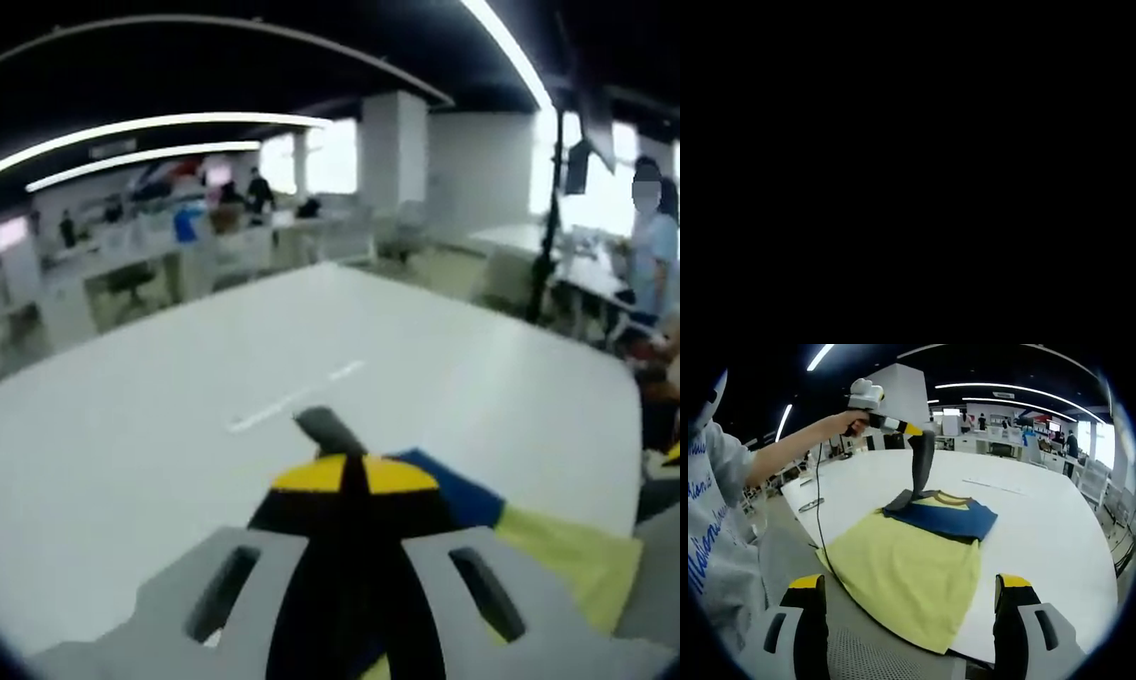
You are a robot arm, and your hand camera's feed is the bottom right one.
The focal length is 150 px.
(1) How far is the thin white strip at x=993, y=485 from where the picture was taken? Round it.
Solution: It's about 55 centimeters away.
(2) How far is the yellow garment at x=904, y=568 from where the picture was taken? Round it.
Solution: It's about 28 centimeters away.
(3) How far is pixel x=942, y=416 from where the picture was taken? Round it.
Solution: It's about 214 centimeters away.
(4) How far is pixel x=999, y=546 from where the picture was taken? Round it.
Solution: It's about 29 centimeters away.
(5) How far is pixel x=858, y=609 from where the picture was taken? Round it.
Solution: It's about 21 centimeters away.
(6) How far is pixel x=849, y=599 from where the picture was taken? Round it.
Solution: It's about 23 centimeters away.
